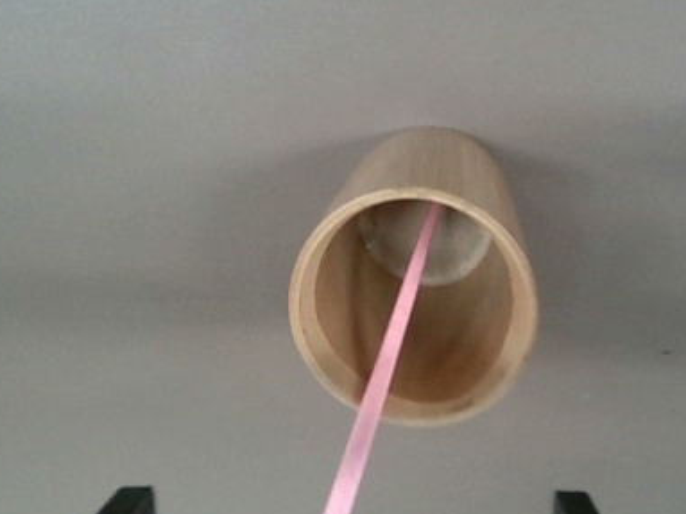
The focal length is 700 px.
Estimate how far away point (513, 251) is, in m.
0.215
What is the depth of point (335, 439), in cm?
38.6
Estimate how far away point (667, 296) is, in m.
0.346
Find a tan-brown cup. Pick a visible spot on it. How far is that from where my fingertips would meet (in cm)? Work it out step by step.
Where the fingertips would meet: at (361, 509), depth ≈ 16.4 cm
Tan-brown cup: at (373, 249), depth ≈ 33.5 cm
Forward = object depth − fingertip depth = 33.5 − 16.4 = 17.1 cm
Right of the fingertips ≈ -0.6 cm
Down from the fingertips ≈ -6.3 cm
Straight-line distance = √(forward² + right² + down²) = √(17.1² + (-0.6)² + (-6.3)²) = 18.2 cm
